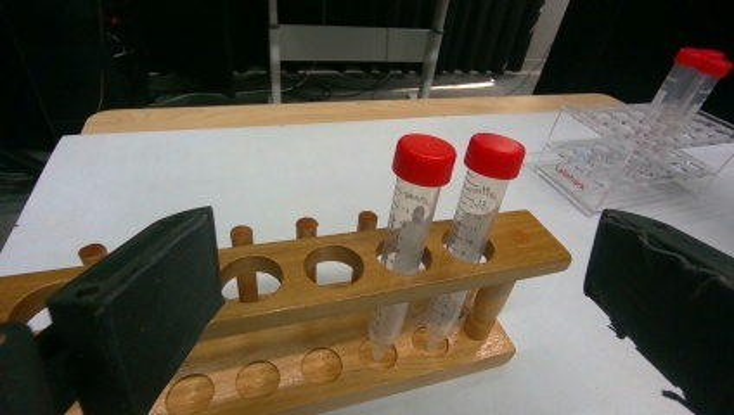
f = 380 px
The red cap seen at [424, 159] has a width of 2.0 cm.
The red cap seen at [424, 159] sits 12.3 cm from the camera.
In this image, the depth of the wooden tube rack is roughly 18.6 cm.
